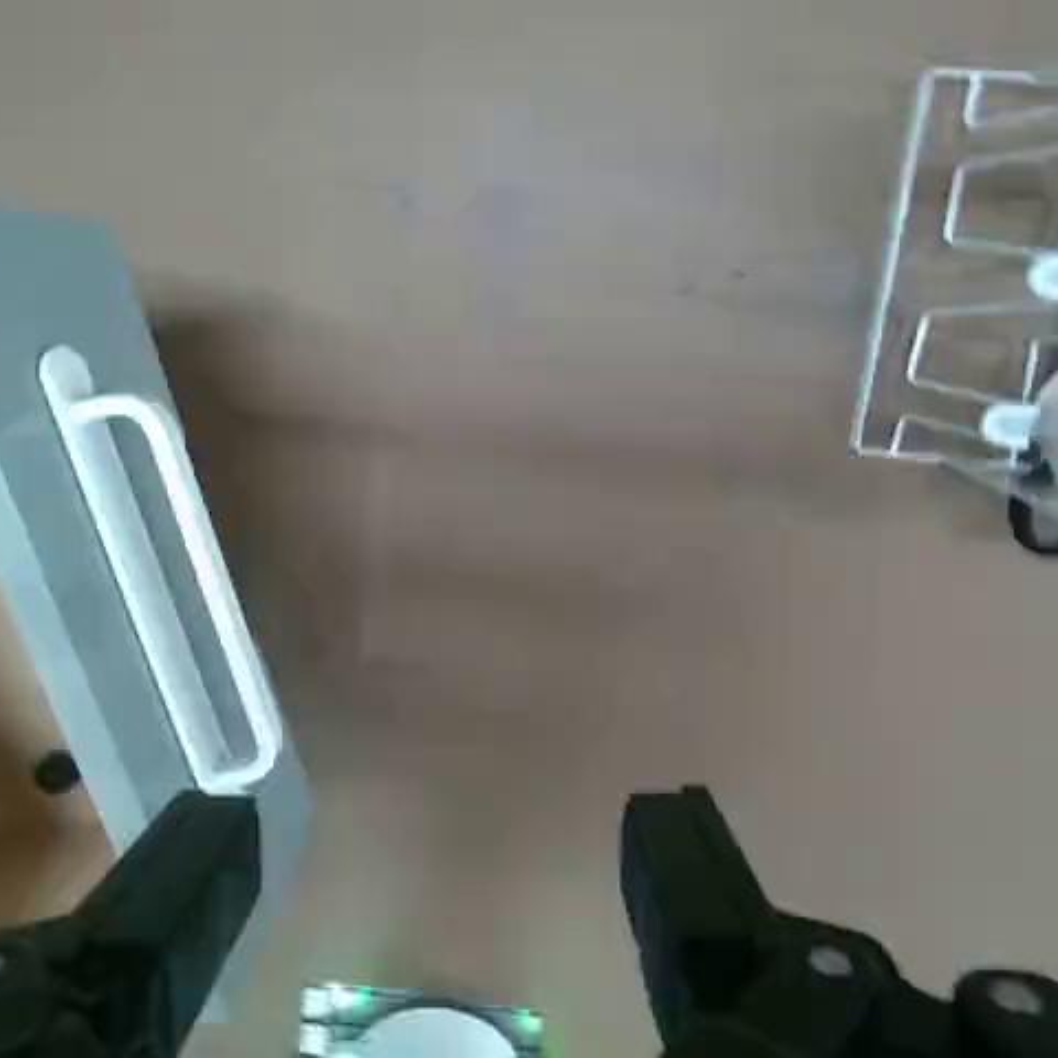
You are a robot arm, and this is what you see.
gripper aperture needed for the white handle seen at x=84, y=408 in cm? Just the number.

3.9

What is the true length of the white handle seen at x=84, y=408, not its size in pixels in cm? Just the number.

16.5

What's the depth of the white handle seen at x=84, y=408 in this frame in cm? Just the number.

30.9

